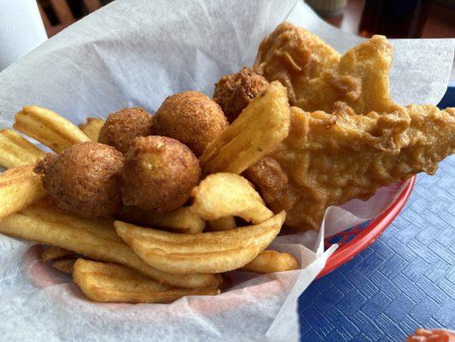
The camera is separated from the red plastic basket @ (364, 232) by 35 centimetres.
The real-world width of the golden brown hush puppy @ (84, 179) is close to 4 centimetres.
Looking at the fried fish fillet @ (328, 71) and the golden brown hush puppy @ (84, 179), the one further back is the fried fish fillet.
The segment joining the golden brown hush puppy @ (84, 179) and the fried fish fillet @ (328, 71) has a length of 16 centimetres.
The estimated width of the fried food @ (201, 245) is 2 centimetres.
